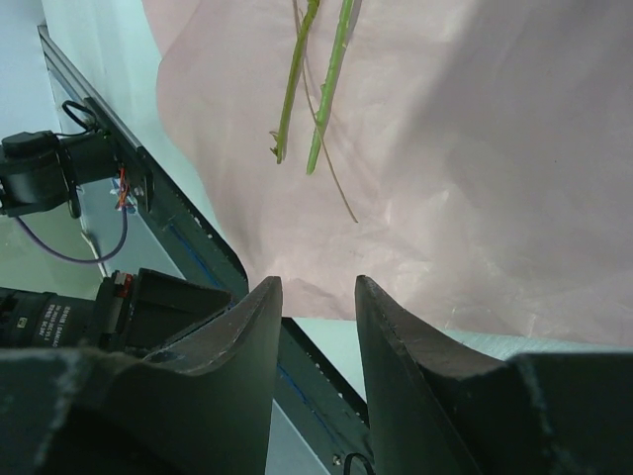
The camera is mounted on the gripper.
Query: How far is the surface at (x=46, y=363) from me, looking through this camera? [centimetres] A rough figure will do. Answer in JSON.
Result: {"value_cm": 3}
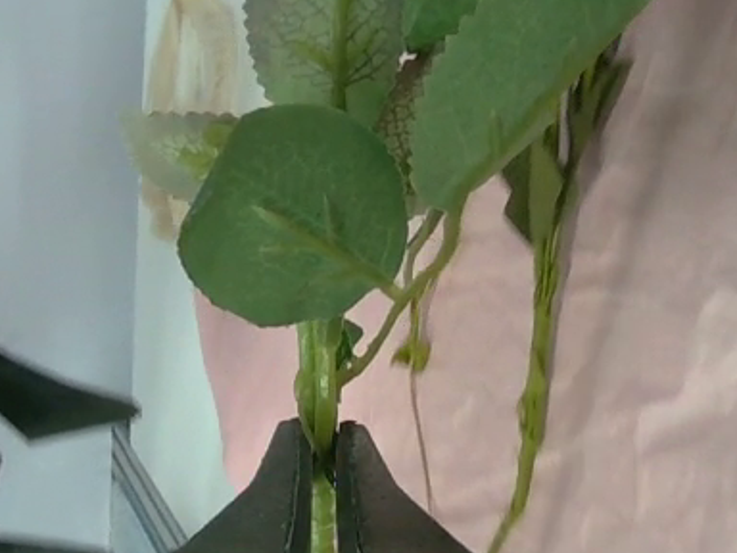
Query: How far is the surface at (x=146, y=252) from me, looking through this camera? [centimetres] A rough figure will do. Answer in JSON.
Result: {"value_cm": 71}
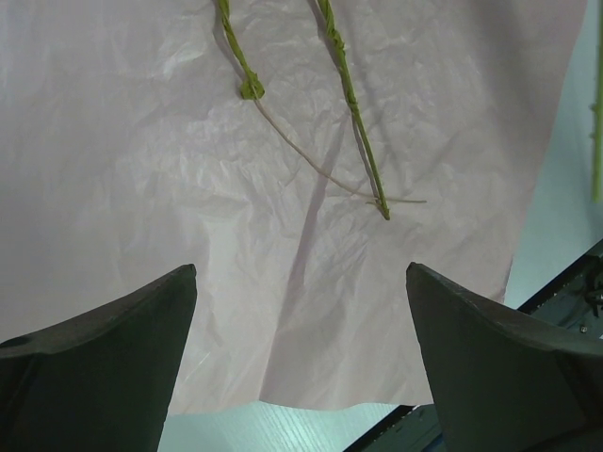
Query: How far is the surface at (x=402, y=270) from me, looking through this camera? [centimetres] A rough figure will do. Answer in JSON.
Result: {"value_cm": 34}
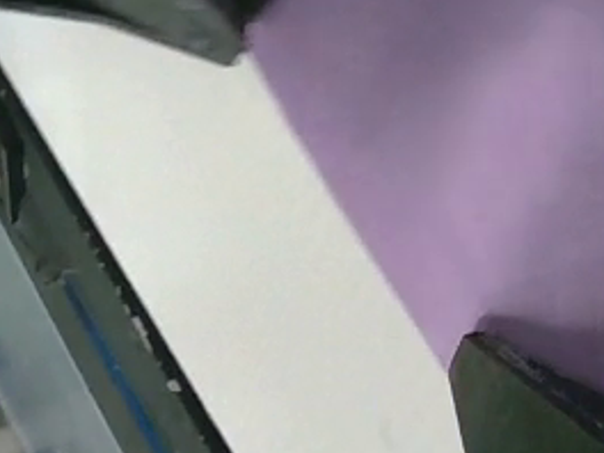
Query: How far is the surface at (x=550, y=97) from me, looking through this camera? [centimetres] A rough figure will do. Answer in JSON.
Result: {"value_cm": 13}
